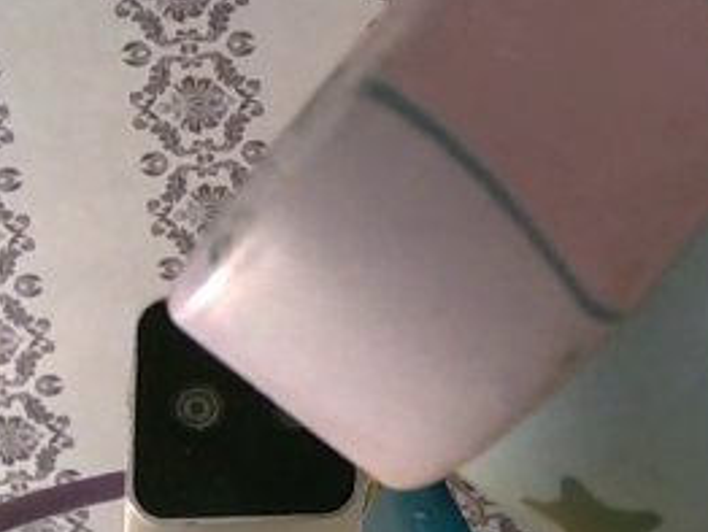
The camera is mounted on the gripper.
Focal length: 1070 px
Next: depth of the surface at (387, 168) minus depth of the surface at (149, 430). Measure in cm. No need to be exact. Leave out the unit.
-15
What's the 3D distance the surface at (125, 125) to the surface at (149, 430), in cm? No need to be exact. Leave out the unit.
42
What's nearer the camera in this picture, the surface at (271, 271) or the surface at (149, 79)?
surface at (271, 271)
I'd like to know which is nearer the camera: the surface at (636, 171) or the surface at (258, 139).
surface at (636, 171)
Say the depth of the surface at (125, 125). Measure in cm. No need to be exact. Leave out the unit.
60
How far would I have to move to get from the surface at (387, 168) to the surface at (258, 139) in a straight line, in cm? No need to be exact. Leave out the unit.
56
